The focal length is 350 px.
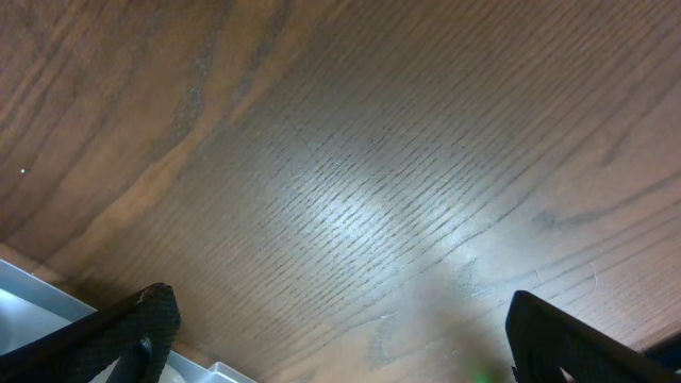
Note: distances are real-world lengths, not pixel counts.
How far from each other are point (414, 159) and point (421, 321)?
0.139 metres

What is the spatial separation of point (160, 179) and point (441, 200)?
0.562ft

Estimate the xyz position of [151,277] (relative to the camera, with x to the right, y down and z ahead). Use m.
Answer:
(-0.127, 0.060, 0.235)

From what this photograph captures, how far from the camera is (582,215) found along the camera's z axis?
23.1cm

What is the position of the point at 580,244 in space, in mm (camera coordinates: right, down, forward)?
(172, 38, 243)

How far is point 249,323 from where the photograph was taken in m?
0.259

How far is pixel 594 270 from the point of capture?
10.04 inches

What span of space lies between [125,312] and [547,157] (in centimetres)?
22.6

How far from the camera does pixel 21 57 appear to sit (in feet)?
0.555

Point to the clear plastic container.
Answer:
(38, 296)

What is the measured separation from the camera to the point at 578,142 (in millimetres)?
206

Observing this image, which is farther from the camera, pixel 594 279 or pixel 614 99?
pixel 594 279

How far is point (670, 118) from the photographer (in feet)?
0.664

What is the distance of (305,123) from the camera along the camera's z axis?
0.629 ft

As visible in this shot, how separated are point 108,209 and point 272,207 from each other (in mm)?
100

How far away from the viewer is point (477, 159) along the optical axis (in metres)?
0.207

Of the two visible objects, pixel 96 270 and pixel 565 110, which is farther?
pixel 96 270

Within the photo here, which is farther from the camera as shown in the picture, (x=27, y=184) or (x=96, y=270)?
(x=96, y=270)
